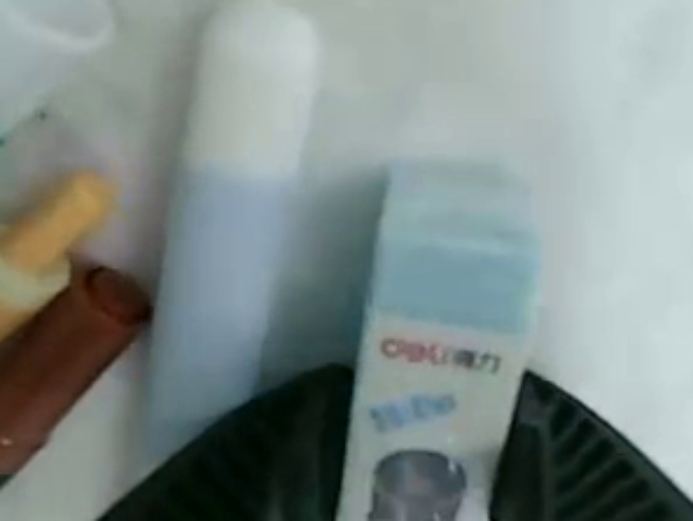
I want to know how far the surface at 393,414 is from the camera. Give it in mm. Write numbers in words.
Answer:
One hundred fourteen millimetres
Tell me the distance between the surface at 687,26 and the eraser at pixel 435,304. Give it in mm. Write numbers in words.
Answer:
Thirty-nine millimetres
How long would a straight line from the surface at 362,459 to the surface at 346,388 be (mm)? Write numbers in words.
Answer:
Thirteen millimetres
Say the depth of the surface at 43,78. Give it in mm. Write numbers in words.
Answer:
One hundred three millimetres
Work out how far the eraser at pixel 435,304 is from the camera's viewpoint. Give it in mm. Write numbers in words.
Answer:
One hundred seven millimetres
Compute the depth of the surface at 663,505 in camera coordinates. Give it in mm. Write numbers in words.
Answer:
One hundred four millimetres
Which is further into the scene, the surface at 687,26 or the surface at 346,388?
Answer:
The surface at 346,388
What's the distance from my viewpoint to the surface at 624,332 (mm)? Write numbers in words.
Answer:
One hundred twenty-two millimetres
